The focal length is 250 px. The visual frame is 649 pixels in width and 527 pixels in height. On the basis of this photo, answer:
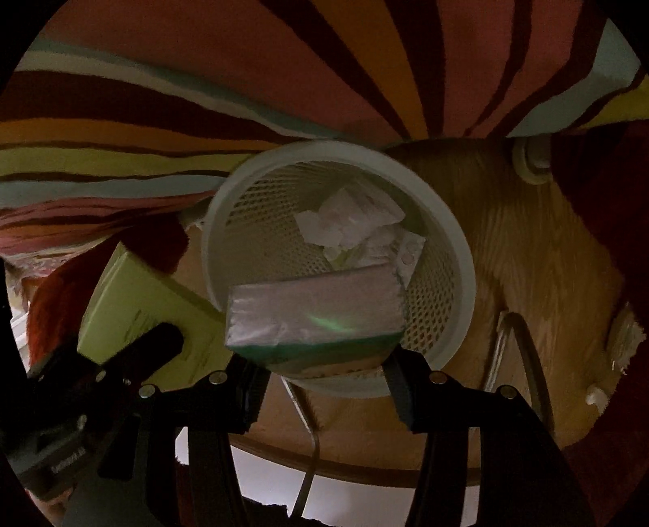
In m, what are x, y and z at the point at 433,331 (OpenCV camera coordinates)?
(0.097, 0.060, 0.211)

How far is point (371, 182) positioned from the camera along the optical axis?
0.297 m

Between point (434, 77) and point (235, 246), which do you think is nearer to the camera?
point (434, 77)

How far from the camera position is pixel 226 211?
202mm

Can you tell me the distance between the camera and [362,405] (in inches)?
21.89

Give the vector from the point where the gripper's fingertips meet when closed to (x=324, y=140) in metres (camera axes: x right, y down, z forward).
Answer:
(-0.004, -0.117, 0.016)

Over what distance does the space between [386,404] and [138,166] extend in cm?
63.4

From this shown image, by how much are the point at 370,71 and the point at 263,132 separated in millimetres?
67

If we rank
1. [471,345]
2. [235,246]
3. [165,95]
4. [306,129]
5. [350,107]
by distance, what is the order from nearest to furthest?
[165,95] → [350,107] → [306,129] → [235,246] → [471,345]

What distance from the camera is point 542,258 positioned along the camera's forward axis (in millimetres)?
319

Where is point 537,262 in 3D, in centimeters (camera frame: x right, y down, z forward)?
(36.9, -0.9, 32.4)

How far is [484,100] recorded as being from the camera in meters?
0.086

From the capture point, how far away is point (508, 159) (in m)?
0.292

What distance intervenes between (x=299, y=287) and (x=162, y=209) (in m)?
0.262

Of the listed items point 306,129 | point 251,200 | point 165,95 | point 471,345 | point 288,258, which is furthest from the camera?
point 471,345

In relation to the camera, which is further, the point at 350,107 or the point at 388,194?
the point at 388,194

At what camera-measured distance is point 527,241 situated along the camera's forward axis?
322 mm

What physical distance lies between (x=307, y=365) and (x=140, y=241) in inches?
12.66

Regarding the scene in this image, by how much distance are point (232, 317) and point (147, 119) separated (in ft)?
0.270

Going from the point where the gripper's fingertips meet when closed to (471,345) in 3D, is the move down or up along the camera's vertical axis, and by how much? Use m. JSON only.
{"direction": "down", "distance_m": 0.119}

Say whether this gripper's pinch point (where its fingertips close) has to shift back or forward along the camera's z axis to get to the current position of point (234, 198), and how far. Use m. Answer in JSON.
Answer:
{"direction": "forward", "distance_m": 0.065}

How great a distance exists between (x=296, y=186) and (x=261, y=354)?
23.5 centimetres

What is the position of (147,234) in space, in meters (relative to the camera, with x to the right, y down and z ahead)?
(-0.258, -0.046, 0.284)

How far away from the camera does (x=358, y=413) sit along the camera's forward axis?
569 mm

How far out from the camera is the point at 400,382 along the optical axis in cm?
7.7

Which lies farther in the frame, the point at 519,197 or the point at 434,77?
the point at 519,197

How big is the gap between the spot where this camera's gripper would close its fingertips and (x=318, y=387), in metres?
0.150
